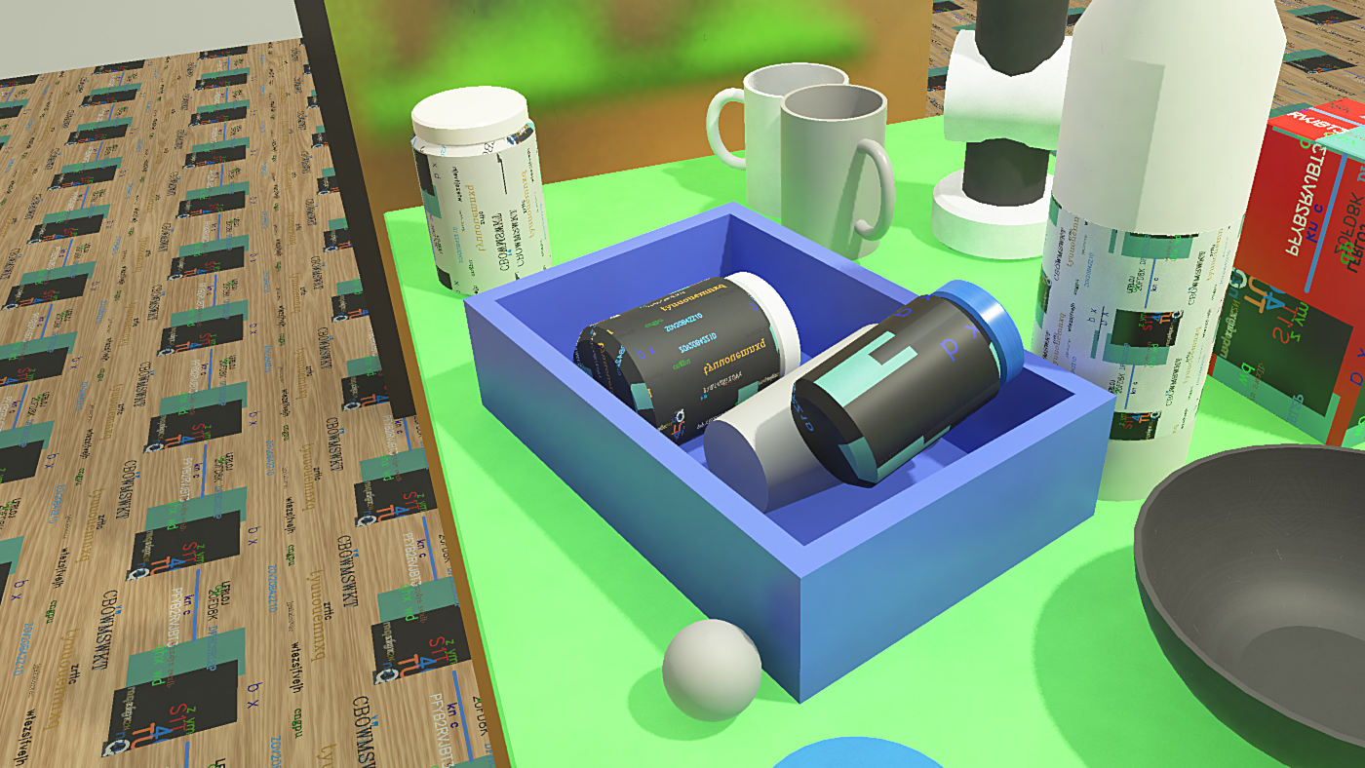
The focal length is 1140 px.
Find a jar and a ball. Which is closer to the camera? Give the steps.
Jar: at (481, 187), depth ≈ 76.6 cm
Ball: at (712, 671), depth ≈ 46.8 cm
Depths: 46.8 < 76.6
Closer to the camera: ball
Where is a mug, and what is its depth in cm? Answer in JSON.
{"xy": [837, 168], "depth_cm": 79.5}
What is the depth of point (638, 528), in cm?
57.5
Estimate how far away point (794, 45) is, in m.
1.118
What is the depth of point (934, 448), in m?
0.640
